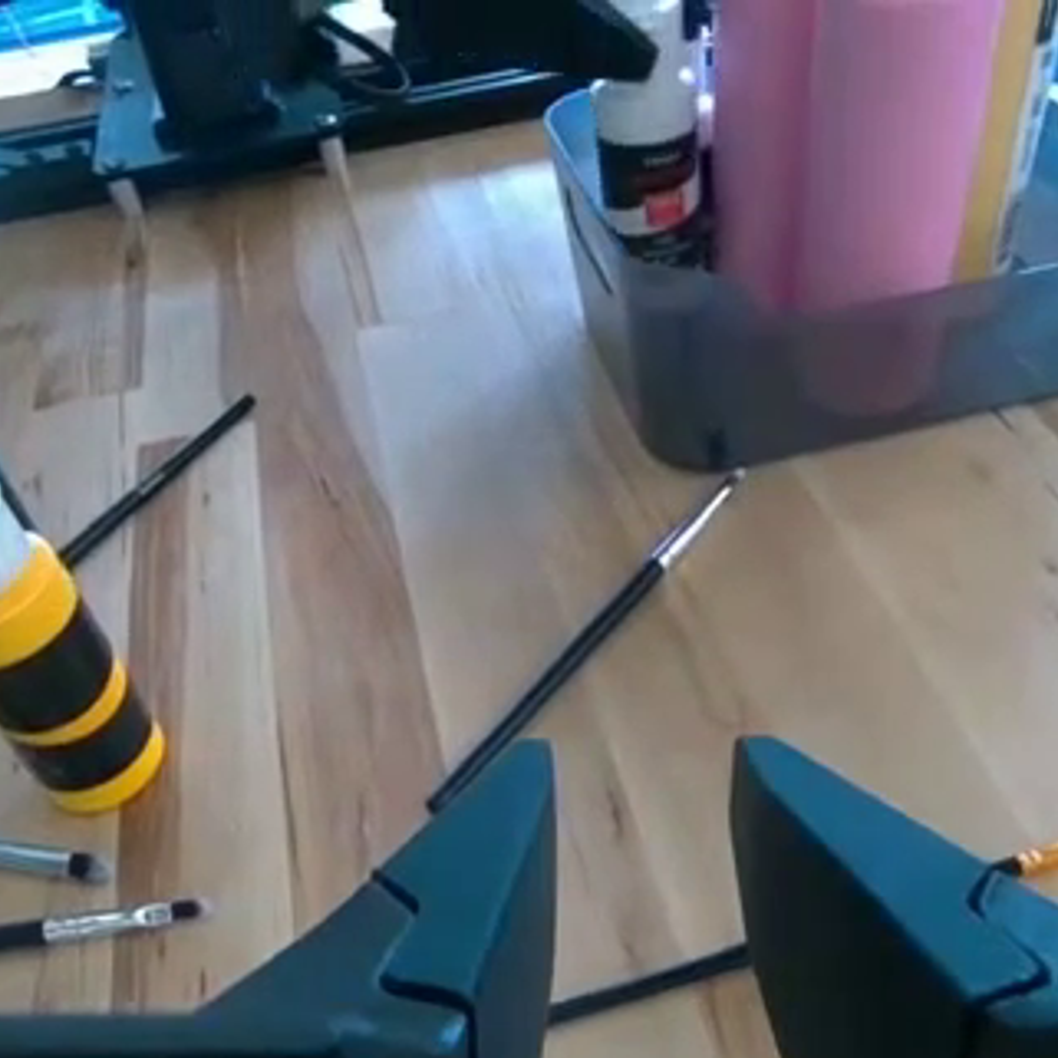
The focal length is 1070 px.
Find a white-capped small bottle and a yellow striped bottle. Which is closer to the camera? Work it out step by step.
White-capped small bottle: pixel (650, 179), depth ≈ 33.9 cm
Yellow striped bottle: pixel (4, 627), depth ≈ 23.9 cm
Depths: 23.9 < 33.9
Closer: yellow striped bottle
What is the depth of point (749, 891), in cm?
9.8
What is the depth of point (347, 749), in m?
0.295
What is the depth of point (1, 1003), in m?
0.251
